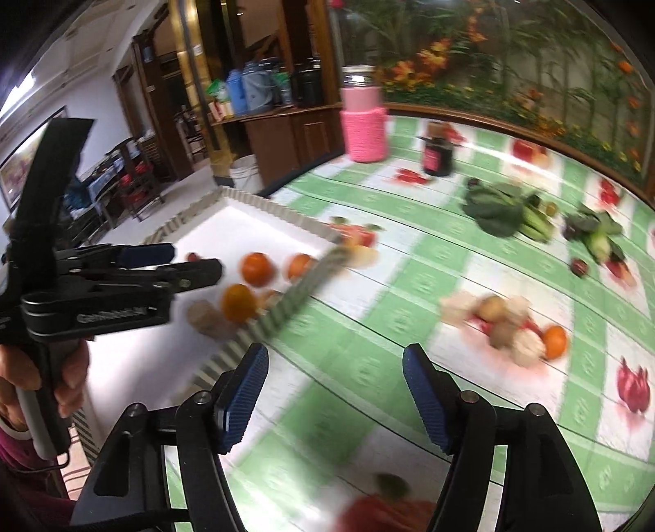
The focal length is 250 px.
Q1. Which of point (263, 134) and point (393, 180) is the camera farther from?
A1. point (263, 134)

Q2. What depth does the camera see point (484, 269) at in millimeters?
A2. 226

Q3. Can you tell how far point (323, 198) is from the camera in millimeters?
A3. 353

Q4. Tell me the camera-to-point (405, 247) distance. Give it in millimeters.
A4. 261

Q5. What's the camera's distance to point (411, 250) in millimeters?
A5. 257

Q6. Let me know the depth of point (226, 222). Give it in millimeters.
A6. 318

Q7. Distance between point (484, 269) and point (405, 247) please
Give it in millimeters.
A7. 89

